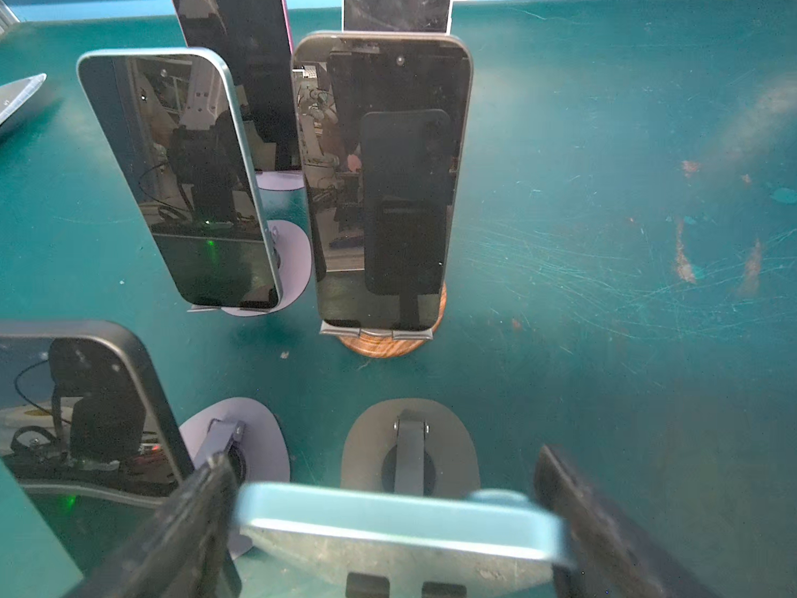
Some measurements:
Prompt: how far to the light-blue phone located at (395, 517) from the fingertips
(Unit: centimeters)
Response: 2.7 centimeters

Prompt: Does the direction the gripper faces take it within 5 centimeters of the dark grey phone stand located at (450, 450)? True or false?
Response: false

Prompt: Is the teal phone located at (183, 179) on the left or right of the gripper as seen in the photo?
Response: left

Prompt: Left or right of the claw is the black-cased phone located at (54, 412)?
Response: left

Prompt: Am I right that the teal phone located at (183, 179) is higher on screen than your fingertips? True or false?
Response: true

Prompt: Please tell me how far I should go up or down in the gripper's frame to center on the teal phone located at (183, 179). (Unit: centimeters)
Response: up: 3.8 centimeters

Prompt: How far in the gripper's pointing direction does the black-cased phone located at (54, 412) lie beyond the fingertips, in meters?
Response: 0.024 meters

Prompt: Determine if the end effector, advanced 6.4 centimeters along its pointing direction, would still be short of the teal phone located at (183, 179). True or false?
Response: true

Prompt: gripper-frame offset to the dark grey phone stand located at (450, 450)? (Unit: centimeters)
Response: right: 4.6 centimeters, down: 10.9 centimeters, forward: 8.7 centimeters

